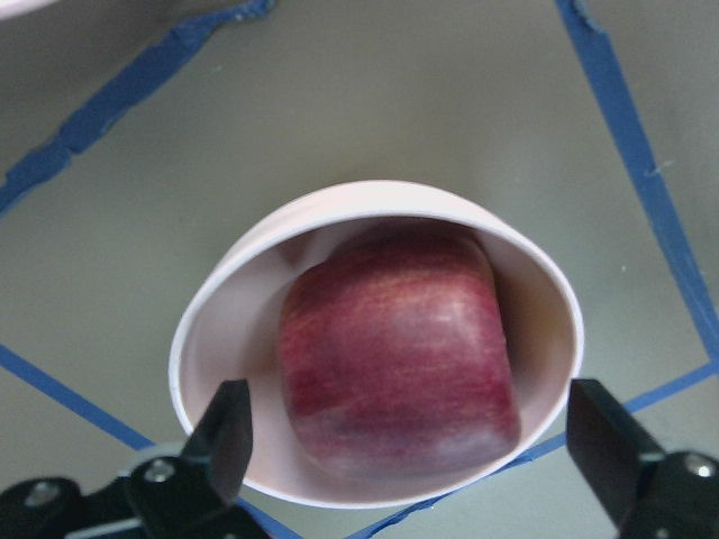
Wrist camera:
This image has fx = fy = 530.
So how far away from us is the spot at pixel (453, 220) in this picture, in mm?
143mm

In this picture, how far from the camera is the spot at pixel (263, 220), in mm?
177mm

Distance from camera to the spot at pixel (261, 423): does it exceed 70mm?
yes

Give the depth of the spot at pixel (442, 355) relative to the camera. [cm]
13.5cm

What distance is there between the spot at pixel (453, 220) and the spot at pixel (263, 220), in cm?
6.8cm

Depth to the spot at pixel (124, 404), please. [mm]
224mm

